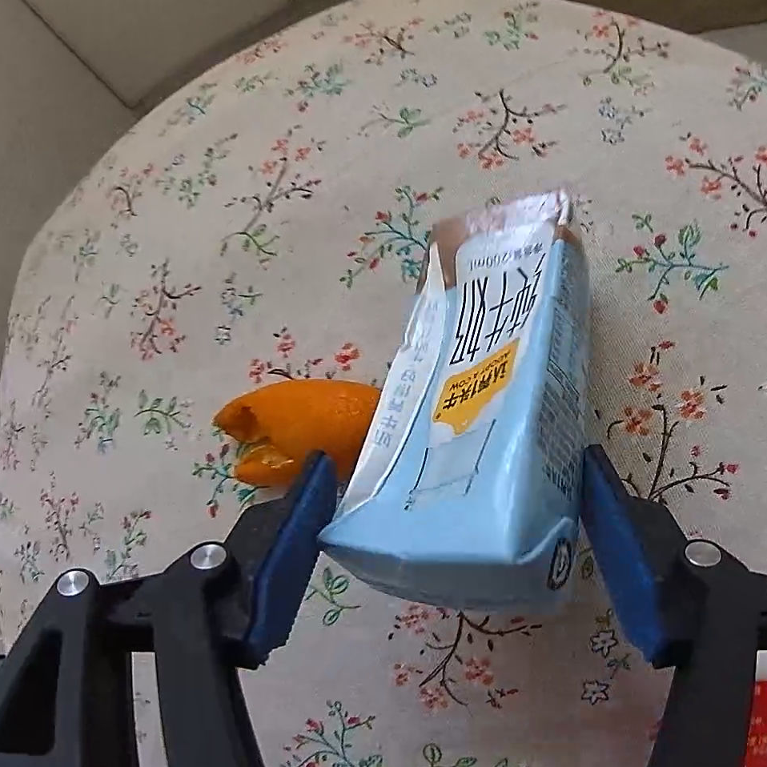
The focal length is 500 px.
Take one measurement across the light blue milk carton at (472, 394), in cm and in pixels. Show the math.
Actual span ≈ 5.1 cm
Opposite edges: (385, 381), (585, 411)
Span in pixels = √((585 - 385)² + (411 - 381)²) = 202 px
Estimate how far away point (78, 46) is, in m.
0.581
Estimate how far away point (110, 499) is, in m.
0.207
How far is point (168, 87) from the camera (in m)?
0.761
